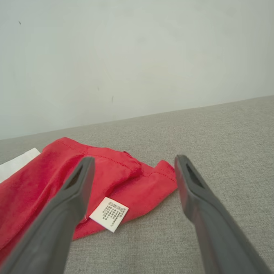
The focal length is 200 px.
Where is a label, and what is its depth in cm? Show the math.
Pixel: (109, 213)
Opposite edges: (101, 225), (116, 202)
Size in pixels = √((116 − 101)² + (225 − 202)²) = 27 px
Physical size ≈ 2.7 cm
Distance from the camera = focal length × physical size / size in pixels = 200 × 2.7 / 27 = 20.0 cm
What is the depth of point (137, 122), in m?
0.405
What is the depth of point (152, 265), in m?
0.166
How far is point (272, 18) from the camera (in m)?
0.482
